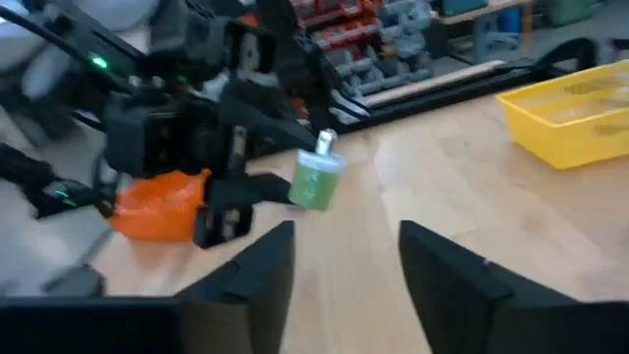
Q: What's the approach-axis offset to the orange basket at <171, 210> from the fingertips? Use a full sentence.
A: The approach depth from the fingertips to the orange basket at <171, 210> is about 10.5 inches.
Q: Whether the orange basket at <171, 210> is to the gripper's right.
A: Nope
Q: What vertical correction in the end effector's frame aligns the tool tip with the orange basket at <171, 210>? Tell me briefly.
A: It's 5.0 inches down in the gripper's frame.
